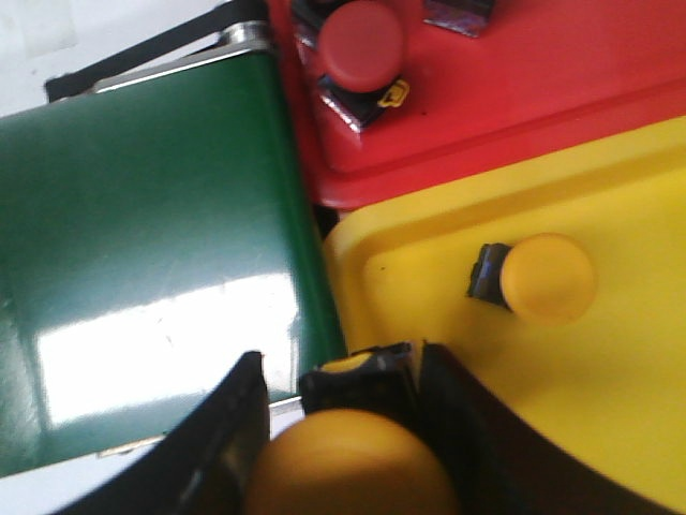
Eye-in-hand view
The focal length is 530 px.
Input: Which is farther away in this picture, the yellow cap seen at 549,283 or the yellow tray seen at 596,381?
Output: yellow tray
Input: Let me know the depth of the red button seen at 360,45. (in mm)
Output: 226
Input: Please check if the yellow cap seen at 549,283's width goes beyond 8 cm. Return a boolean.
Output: False
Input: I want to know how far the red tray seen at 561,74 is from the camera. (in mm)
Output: 299
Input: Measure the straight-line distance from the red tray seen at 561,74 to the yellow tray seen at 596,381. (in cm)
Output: 16.9
